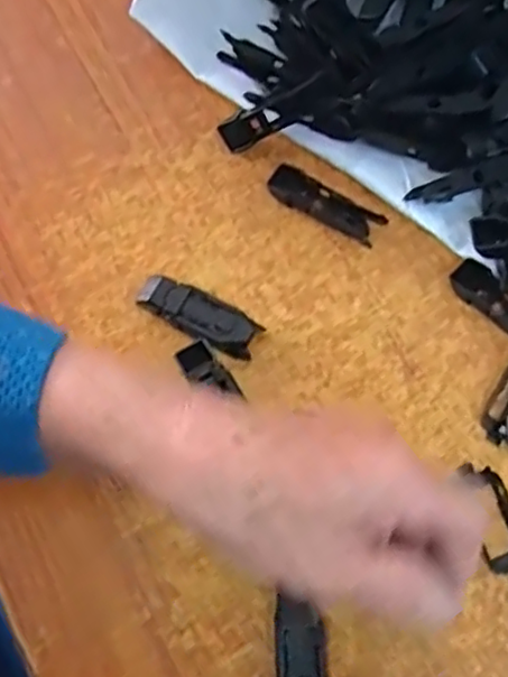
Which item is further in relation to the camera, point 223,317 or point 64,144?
point 64,144

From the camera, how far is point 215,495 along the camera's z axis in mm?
232

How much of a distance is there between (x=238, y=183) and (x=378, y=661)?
25.6cm

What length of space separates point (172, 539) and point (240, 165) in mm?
208

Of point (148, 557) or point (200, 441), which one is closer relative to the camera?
point (200, 441)

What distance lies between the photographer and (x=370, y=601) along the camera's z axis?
0.252 m

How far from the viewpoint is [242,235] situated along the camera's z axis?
386 millimetres

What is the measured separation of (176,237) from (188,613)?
0.632 feet

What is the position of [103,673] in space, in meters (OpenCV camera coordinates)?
(-0.068, 0.151, 0.324)

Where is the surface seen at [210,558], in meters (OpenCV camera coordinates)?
(-0.021, 0.105, 0.336)

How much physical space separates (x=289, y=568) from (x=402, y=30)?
12.26 inches

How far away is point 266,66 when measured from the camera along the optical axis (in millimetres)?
402

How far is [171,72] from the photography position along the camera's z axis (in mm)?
416

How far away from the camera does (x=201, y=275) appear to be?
0.382m

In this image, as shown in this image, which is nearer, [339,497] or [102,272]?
[339,497]

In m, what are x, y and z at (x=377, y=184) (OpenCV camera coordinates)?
(0.069, -0.086, 0.383)

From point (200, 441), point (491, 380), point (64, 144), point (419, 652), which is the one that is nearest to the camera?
point (200, 441)

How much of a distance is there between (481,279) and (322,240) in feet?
0.290

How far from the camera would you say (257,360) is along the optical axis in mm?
364

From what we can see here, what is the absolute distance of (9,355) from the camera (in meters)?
0.242

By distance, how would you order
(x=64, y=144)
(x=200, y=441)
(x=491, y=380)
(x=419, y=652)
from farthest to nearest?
(x=64, y=144) → (x=491, y=380) → (x=419, y=652) → (x=200, y=441)

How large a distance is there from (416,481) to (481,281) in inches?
6.09

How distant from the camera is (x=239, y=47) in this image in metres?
0.402
